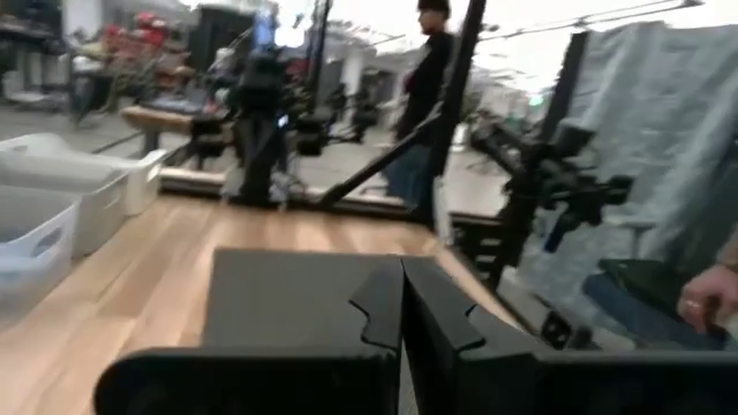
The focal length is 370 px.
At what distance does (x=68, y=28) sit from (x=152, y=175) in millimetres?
4617

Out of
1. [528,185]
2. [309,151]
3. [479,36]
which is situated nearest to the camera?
[309,151]

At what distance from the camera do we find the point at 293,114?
0.567 meters

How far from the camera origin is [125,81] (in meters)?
3.954

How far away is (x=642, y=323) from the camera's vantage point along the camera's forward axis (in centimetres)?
142.3

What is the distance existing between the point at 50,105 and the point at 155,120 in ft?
11.115

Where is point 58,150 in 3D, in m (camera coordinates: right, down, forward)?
(-0.515, -0.099, 0.605)

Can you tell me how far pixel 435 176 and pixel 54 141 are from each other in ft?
2.276

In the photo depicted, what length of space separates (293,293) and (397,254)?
22.2 cm

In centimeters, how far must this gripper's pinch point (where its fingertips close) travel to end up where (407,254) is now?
53.1

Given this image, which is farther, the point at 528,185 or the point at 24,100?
the point at 24,100

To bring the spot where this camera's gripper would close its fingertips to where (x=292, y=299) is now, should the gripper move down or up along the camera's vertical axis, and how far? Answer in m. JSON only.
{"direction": "down", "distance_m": 0.086}

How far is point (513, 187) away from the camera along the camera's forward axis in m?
0.896

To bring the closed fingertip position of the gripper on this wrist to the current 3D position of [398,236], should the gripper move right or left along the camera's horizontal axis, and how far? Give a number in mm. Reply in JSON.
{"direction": "right", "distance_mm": 39}

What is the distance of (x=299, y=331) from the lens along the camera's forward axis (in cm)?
39.0

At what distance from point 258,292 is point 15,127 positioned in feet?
12.579

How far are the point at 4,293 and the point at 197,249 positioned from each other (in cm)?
20.0

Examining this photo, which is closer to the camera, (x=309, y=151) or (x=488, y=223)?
(x=309, y=151)

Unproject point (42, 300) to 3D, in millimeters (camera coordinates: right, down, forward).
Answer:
(-315, 85, 353)

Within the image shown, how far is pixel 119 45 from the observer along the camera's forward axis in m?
3.865

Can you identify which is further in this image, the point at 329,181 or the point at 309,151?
the point at 329,181

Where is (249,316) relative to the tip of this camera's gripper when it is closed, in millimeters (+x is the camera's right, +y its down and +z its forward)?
(-140, 93, 286)

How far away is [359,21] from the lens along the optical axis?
362.9cm

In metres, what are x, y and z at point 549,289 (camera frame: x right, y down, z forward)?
(1.189, 0.530, 2.491)

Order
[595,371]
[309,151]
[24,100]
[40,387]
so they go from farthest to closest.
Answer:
1. [24,100]
2. [309,151]
3. [40,387]
4. [595,371]

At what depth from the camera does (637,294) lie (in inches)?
57.71

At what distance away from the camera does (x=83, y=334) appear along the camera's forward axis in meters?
0.324
